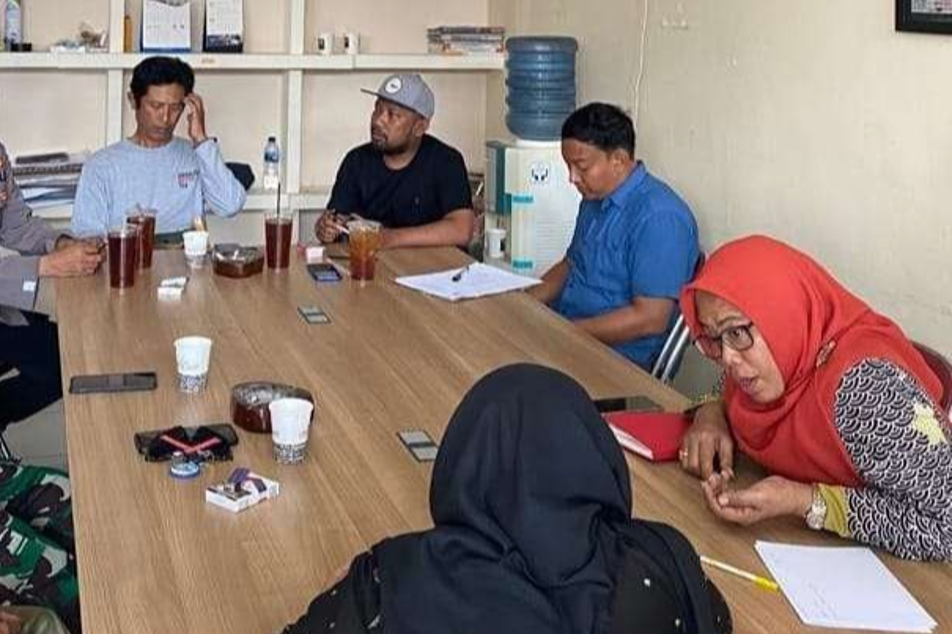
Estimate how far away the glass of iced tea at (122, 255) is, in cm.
296.9
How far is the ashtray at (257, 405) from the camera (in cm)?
201.6
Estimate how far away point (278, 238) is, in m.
3.243
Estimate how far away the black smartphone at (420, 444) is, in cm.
194.8
